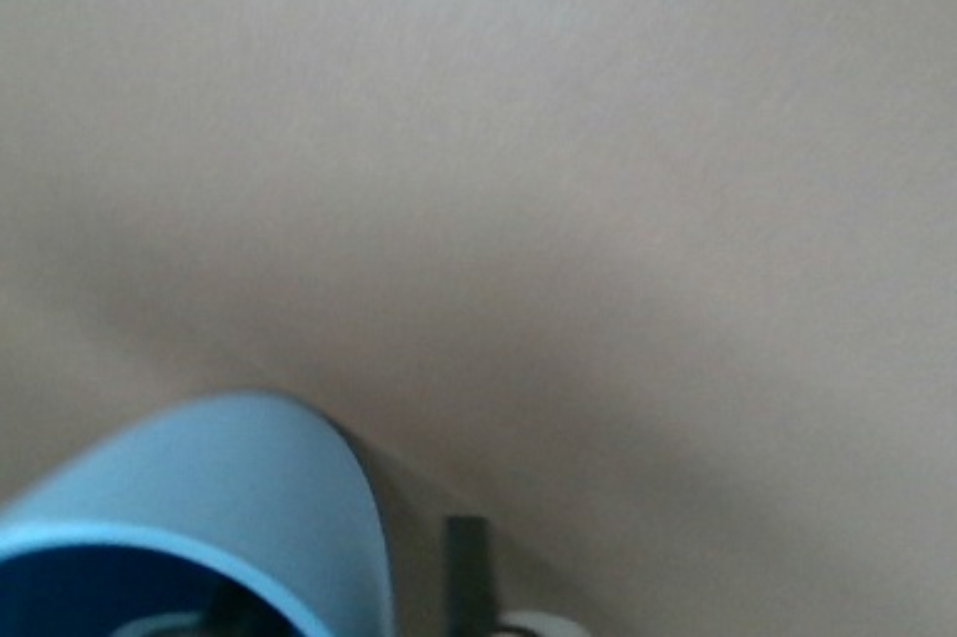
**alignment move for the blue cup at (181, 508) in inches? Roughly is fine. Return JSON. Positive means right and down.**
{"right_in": -1, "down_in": -1}

